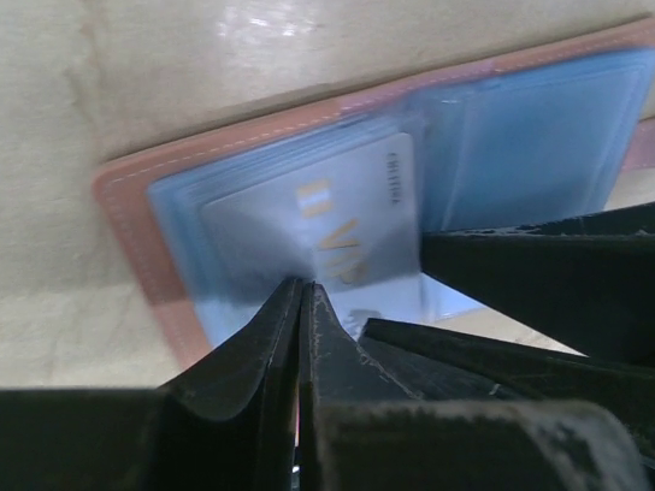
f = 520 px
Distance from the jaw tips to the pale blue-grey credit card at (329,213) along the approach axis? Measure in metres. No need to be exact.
Something like 0.01 m.

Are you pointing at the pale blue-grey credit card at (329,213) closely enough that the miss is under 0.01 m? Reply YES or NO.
NO

